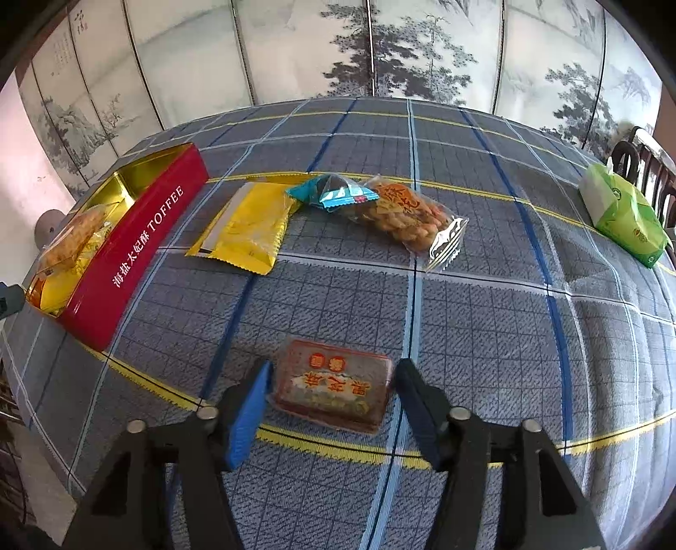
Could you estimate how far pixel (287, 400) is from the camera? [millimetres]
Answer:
96mm
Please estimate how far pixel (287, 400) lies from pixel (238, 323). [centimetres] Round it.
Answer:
7cm
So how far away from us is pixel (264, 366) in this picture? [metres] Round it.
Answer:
0.10m
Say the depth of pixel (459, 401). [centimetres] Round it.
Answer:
11cm
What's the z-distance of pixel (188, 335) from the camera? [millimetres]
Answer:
143mm
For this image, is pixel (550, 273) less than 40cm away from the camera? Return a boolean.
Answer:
True
